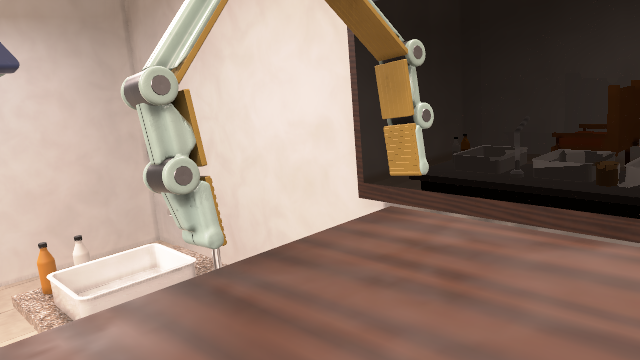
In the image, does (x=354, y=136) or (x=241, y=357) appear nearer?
(x=241, y=357)

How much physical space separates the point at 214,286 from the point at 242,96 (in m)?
4.051

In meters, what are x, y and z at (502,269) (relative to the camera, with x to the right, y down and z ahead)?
(0.100, 0.049, 0.284)

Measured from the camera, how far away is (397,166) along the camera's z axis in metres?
0.429

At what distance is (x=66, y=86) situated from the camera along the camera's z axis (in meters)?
5.140

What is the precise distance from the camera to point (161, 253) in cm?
242.8

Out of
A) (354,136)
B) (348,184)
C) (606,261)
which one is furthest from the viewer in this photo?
(348,184)

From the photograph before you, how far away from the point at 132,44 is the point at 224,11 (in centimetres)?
179.4

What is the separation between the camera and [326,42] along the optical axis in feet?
11.233

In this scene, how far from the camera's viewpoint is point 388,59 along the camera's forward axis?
420mm

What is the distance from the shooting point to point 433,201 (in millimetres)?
2825

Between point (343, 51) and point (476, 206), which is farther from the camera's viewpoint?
point (343, 51)

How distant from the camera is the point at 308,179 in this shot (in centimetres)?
383.6

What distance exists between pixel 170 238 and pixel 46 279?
3.514m

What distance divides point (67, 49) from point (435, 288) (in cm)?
563.5

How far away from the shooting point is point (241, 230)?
4.656 meters

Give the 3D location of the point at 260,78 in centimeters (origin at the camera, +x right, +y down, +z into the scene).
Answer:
(-45.9, -78.4, 401.5)

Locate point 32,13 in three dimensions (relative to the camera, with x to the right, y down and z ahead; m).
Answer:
(-2.697, -1.562, 4.878)

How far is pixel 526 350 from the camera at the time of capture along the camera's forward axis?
0.672 ft

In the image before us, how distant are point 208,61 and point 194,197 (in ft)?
14.511

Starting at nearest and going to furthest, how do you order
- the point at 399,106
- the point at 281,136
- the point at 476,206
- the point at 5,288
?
the point at 399,106
the point at 476,206
the point at 281,136
the point at 5,288

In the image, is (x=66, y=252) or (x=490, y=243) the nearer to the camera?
(x=490, y=243)

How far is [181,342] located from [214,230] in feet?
0.254
